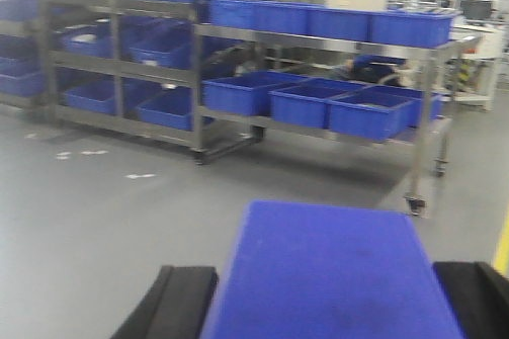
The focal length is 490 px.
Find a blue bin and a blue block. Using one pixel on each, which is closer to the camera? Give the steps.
Blue bin: pixel (329, 23), depth: about 259.8 cm
Blue block: pixel (331, 324), depth: about 8.6 cm
Depths: 8.6 < 259.8
Closer to the camera: blue block
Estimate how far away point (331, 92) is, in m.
2.974
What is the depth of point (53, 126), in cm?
365.0
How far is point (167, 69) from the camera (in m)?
3.187
